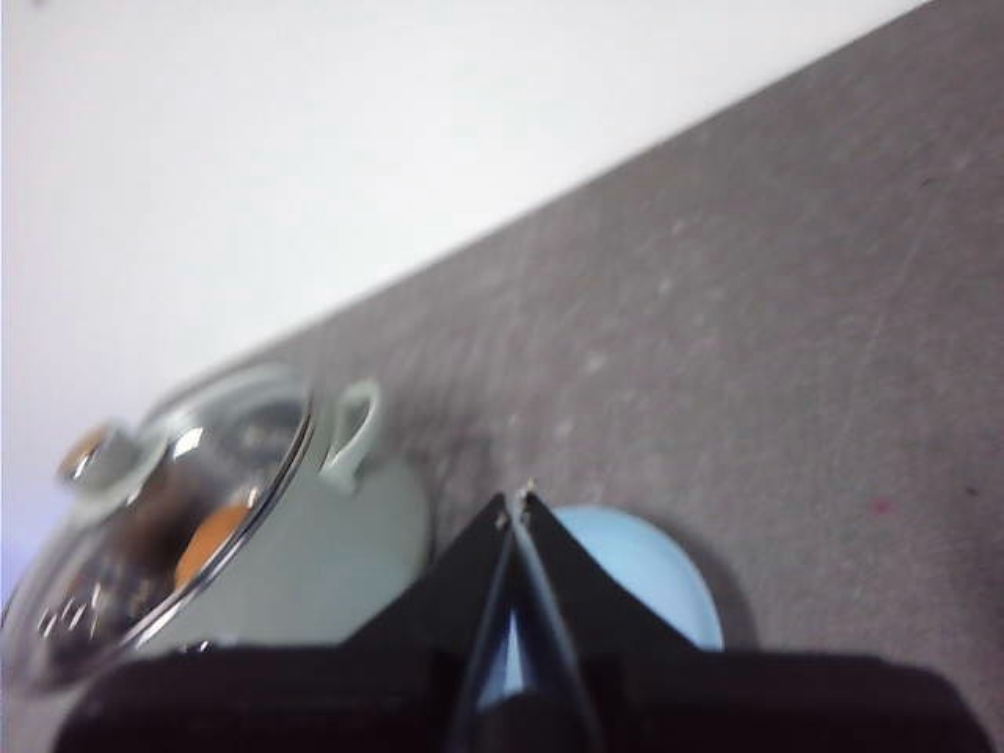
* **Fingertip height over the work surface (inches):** 8.4
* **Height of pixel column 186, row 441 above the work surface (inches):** 5.3
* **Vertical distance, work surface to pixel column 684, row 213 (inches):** 0.0
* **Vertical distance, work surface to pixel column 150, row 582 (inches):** 3.2
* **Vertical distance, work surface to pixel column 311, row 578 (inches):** 3.6
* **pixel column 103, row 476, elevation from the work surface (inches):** 7.1
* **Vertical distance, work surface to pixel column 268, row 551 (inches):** 4.8
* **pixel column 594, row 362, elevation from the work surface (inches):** 0.0
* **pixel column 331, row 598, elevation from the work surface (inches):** 3.0
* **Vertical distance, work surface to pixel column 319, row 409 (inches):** 5.2
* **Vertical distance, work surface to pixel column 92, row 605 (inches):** 4.2
